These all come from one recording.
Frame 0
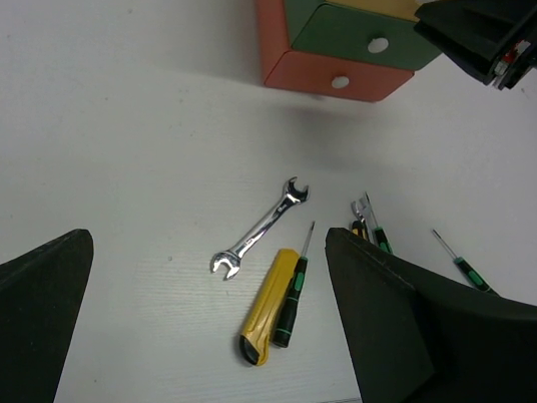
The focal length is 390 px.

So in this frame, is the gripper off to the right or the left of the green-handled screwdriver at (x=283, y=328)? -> left
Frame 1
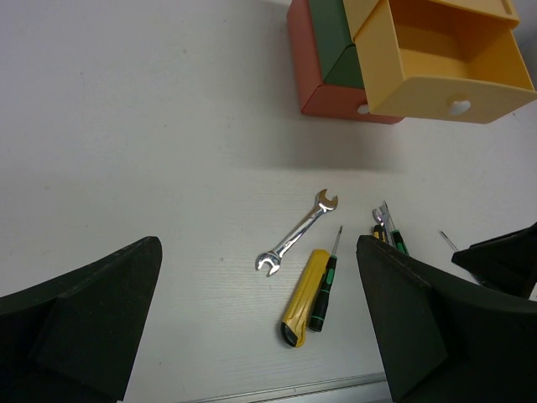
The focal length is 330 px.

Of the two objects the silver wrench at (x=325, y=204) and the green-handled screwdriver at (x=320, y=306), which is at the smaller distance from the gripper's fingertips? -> green-handled screwdriver
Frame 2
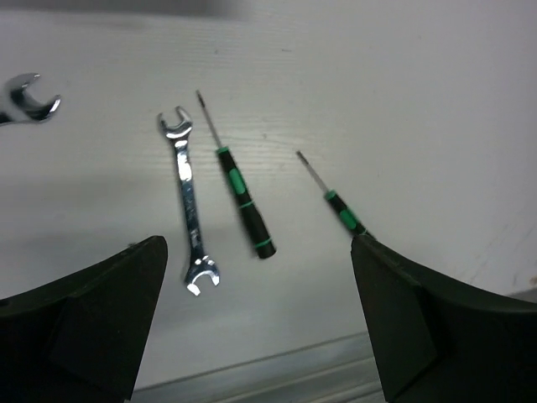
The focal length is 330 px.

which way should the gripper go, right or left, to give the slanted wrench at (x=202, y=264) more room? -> right
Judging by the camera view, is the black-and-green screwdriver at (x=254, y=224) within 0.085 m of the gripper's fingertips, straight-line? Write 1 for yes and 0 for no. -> 0
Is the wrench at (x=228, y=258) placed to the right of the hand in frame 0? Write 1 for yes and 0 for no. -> 1
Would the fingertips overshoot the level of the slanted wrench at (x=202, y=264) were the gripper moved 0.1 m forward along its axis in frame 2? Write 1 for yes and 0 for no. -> 1
